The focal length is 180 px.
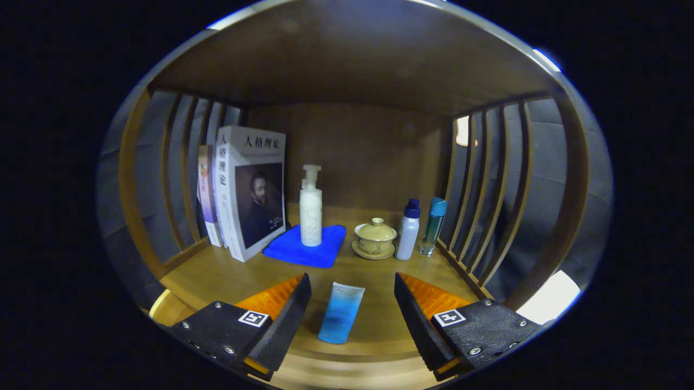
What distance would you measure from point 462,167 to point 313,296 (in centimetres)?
42.6

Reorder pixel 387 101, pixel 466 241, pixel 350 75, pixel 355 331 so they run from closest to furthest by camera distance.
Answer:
pixel 355 331 < pixel 350 75 < pixel 466 241 < pixel 387 101

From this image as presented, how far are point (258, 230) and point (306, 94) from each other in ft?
1.105

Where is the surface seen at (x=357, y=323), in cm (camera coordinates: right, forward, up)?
(0.7, 17.5, -17.7)

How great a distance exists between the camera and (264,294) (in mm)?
99

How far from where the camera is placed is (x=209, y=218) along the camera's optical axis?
27.1cm

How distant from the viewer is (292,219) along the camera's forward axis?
44.3 cm

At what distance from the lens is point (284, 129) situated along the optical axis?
0.379 metres

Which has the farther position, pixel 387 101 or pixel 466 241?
pixel 387 101

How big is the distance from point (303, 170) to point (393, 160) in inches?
8.50

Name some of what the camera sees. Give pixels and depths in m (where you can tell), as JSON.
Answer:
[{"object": "teal cap", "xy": [438, 207], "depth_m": 0.327}, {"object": "dark blue cap", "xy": [411, 210], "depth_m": 0.312}, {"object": "yellow lidded cup", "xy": [375, 235], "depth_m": 0.315}, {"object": "white pump bottle", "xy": [310, 208], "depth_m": 0.329}, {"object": "wooden countertop", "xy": [217, 276], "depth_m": 0.210}, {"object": "blue tube", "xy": [340, 313]}]

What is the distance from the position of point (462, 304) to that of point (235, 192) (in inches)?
12.48

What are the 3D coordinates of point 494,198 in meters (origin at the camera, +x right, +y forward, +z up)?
(0.224, 0.213, 0.007)

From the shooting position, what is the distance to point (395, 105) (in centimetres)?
34.4

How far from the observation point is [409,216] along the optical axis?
31.3 cm

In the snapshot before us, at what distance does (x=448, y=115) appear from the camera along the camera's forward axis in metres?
0.329

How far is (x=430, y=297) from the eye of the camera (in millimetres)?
96
